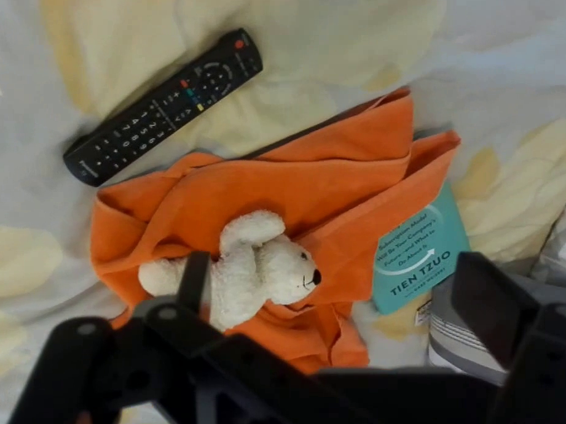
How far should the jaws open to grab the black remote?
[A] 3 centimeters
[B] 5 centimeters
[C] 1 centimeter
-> B
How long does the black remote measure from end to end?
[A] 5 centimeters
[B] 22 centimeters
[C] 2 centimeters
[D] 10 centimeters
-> B
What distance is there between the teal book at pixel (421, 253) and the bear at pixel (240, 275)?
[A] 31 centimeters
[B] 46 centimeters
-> A
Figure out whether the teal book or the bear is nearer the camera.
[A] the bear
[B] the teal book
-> A
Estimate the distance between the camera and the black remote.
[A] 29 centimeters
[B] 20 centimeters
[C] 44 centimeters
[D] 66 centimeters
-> C
